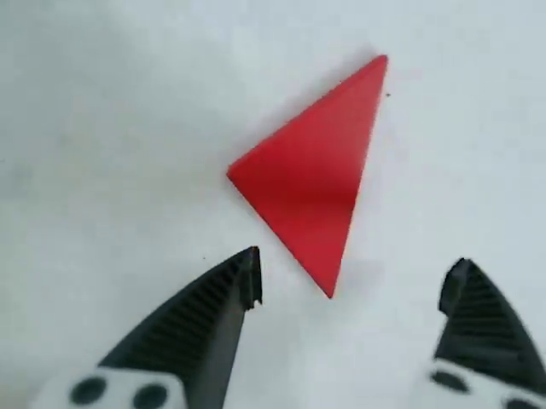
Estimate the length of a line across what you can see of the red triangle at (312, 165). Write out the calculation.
True span ≈ 4.2 cm
Edge pixels: (249, 150), (361, 177)
Apparent span = √((361 − 249)² + (177 − 150)²) = 115 px
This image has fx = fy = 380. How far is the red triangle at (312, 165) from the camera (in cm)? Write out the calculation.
Depth = focal length × true span ÷ apparent span = 380 × 4.2 ÷ 115 = 13.9 cm
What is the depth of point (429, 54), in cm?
13.0
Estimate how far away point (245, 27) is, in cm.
12.9
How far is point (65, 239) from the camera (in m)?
0.16
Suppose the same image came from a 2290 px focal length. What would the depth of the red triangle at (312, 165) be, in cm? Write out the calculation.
Depth = focal length × true span ÷ apparent span = 2290 × 4.2 ÷ 115 = 83.6 cm
